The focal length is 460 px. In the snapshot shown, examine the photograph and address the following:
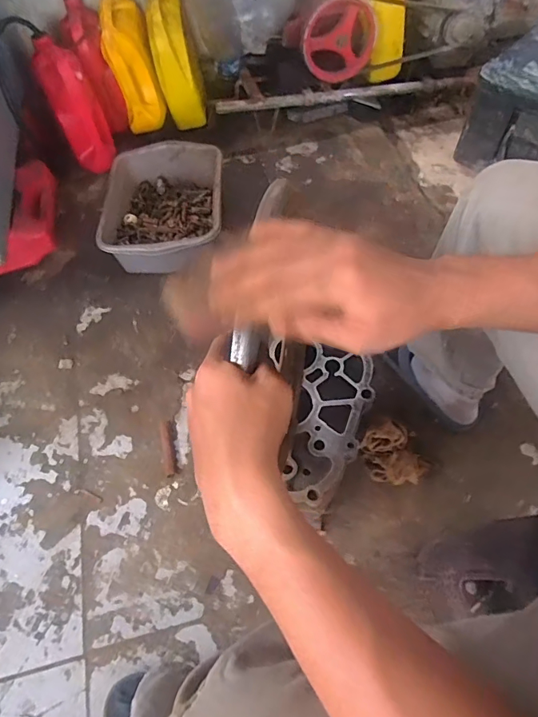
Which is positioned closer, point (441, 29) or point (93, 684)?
point (93, 684)

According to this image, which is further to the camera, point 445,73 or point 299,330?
point 445,73

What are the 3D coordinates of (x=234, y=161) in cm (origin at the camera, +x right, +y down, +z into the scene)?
(-9.7, -55.7, 127.1)

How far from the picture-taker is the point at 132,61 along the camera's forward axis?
44.72 inches

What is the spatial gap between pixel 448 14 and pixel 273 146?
0.545 m

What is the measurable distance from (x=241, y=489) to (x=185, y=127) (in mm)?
1298

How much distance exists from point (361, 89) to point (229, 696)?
53.13 inches

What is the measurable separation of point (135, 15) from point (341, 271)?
124.5 cm

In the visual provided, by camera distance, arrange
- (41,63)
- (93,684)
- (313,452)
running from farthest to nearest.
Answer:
(41,63) → (93,684) → (313,452)

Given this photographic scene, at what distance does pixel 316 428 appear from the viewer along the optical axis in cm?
58.4

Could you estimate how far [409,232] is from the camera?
1042 millimetres

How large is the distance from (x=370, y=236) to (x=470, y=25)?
0.660m

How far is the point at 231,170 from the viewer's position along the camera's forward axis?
1.258 metres

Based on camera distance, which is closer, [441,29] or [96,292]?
[96,292]

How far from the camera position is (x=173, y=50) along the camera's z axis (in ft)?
3.689

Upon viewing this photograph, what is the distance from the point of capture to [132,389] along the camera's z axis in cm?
90.8

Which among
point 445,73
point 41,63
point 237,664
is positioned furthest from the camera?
point 445,73

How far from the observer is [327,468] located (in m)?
0.569

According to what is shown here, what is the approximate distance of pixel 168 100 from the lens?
1232 mm

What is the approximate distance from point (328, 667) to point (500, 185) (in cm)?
42.8

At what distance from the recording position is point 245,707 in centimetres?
25.4

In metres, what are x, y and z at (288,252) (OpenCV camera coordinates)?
(0.013, -0.070, 0.300)

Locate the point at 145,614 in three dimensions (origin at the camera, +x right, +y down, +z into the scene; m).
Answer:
(-0.189, 0.387, 0.718)
